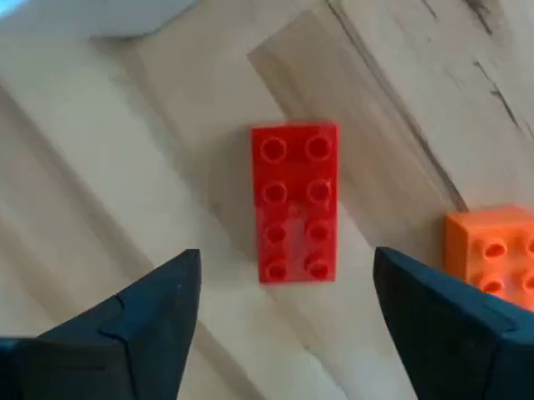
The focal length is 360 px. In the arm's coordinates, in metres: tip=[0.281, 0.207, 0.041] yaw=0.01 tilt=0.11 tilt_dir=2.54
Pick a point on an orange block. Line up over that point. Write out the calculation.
Orange block: at (498, 238)
Where the gripper would land: (291, 223)
Error right in the image ≈ 0.080 m
Error up in the image ≈ -0.004 m
Image right, in the arm's axes = (cos(yaw), sin(yaw)) = (cos(0.01), sin(0.01)) = (1.000, 0.010)
Image up, in the arm's axes = (-sin(yaw), cos(yaw)) = (-0.010, 1.000)
Move = error right · image right + error up · image up = 0.080 · (1.000, 0.010) + (-0.004) · (-0.010, 1.000) = (0.080, -0.003) m
New position = tip + move = (0.281, 0.207) + (0.080, -0.003) = (0.361, 0.204) m
Distance to move = √(0.080² + (-0.003)²) = 0.080 m
Lined up to begin with (within 0.02 m)? 0.080 ≥ 0.02, so no
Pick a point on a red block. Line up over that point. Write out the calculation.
Red block: at (293, 149)
Where the gripper would land: (291, 223)
Error right in the image ≈ -0.001 m
Error up in the image ≈ 0.028 m
Image right, in the arm's axes = (cos(yaw), sin(yaw)) = (cos(0.01), sin(0.01)) = (1.000, 0.010)
Image up, in the arm's axes = (-sin(yaw), cos(yaw)) = (-0.010, 1.000)
Move = error right · image right + error up · image up = -0.001 · (1.000, 0.010) + 0.028 · (-0.010, 1.000) = (-0.001, 0.028) m
New position = tip + move = (0.281, 0.207) + (-0.001, 0.028) = (0.280, 0.235) m
Distance to move = √((-0.001)² + 0.028²) = 0.028 m
Lined up to begin with (within 0.02 m)? 0.028 ≥ 0.02, so no
